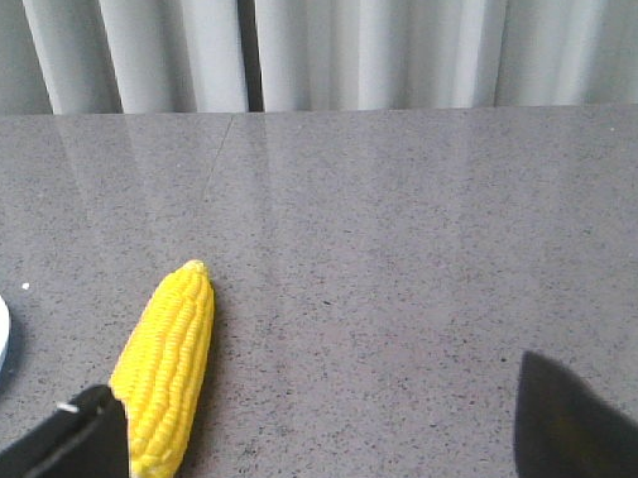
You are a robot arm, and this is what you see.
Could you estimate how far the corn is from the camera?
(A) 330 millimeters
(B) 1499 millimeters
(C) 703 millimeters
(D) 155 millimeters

A

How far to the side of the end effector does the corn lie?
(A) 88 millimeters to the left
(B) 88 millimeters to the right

A

